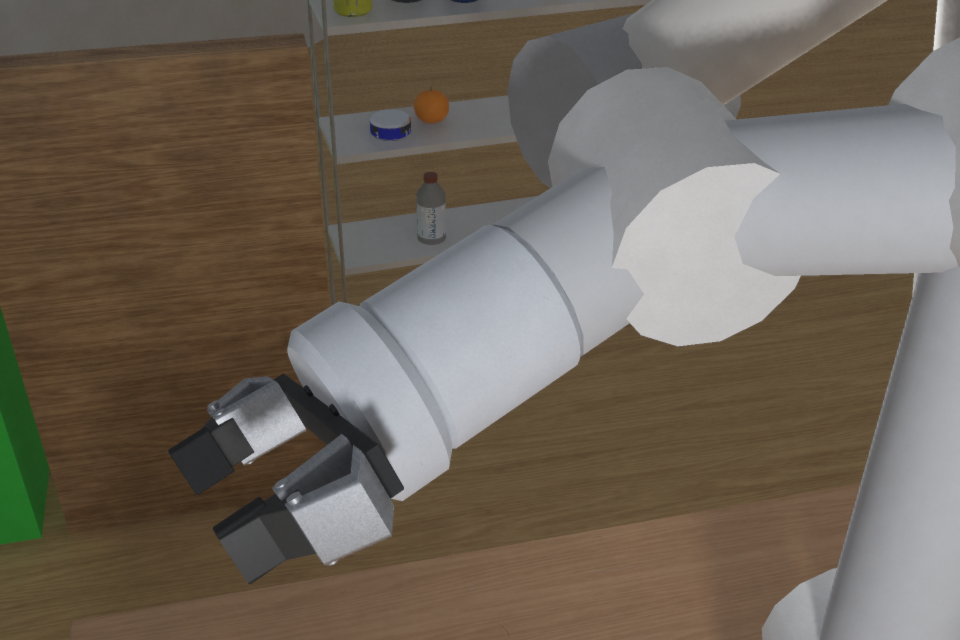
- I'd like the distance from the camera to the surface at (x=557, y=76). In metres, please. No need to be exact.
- About 0.5 m
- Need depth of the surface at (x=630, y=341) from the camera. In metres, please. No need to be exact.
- About 2.6 m
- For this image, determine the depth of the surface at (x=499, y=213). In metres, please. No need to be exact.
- About 2.5 m
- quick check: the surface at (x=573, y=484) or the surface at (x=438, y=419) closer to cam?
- The surface at (x=438, y=419)
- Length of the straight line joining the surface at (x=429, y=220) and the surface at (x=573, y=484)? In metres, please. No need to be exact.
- About 0.7 m
